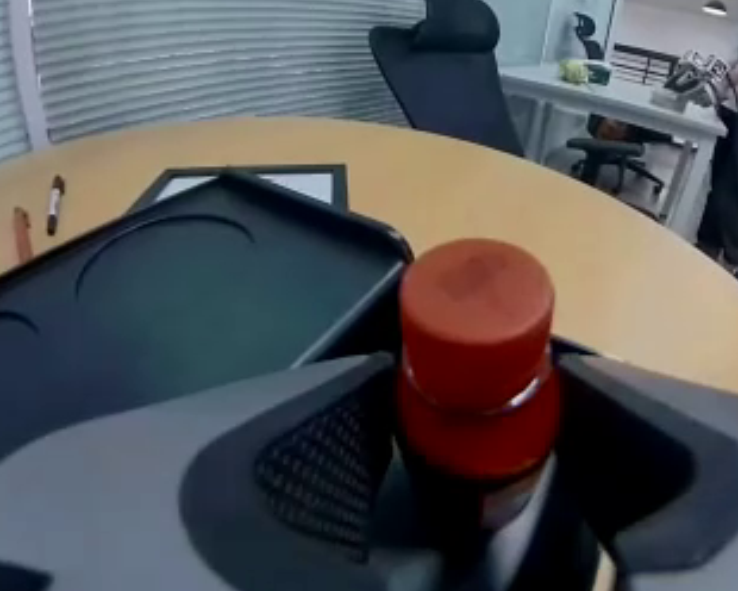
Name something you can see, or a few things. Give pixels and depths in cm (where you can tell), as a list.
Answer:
- open black box (108, 337)
- red cap (477, 353): 6.2 cm

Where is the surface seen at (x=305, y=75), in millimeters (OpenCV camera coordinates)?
(-183, -527, 796)

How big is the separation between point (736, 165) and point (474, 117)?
110.6 centimetres

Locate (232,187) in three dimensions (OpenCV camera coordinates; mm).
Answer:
(-82, -59, 208)

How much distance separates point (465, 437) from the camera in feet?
0.257

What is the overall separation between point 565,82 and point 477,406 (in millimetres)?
1516

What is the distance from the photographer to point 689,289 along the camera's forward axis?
0.755ft

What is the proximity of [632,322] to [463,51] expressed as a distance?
969mm

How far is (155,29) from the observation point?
0.536 meters

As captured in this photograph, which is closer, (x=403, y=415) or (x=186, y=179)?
(x=403, y=415)

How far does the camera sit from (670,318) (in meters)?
0.212

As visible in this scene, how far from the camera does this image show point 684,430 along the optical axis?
47 mm

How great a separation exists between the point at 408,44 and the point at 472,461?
95.1 centimetres

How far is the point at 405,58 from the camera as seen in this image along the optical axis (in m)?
0.763

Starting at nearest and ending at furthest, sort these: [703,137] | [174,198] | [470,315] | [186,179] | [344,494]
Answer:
[470,315] → [344,494] → [174,198] → [186,179] → [703,137]

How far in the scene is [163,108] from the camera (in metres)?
0.635

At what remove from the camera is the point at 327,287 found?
15.0 centimetres

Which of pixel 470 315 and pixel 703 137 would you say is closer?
pixel 470 315
